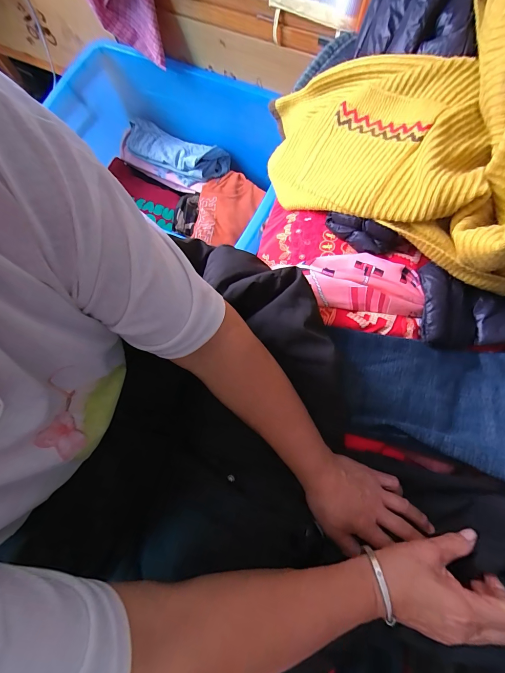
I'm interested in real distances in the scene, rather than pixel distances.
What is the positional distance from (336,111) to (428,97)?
11.6 cm

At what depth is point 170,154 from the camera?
33.93 inches

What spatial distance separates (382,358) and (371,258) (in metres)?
0.142

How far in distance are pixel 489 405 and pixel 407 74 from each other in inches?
17.12

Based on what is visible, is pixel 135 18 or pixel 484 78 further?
pixel 135 18

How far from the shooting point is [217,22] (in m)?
0.616

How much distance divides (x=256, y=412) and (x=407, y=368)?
22.3cm

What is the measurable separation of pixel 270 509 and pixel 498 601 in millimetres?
219

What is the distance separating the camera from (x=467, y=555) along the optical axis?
301mm

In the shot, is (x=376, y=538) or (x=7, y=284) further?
(x=376, y=538)

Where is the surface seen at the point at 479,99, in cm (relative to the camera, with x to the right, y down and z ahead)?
(26.7, -27.9, 36.1)

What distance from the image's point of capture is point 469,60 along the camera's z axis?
353mm

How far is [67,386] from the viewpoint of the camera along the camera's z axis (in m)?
0.275

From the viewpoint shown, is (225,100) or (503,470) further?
(225,100)

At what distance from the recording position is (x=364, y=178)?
406 millimetres

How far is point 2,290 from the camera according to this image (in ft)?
0.588

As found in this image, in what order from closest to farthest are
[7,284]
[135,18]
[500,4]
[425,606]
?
[7,284], [425,606], [500,4], [135,18]

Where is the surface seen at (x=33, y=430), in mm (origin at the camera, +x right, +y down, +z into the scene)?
(-171, 73, 239)

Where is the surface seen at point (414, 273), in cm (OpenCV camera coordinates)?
(22.2, -8.6, 42.1)

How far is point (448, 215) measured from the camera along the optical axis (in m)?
0.376

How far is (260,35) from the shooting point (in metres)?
0.609

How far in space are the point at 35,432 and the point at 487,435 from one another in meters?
0.492

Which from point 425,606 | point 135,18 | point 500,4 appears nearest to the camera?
point 425,606
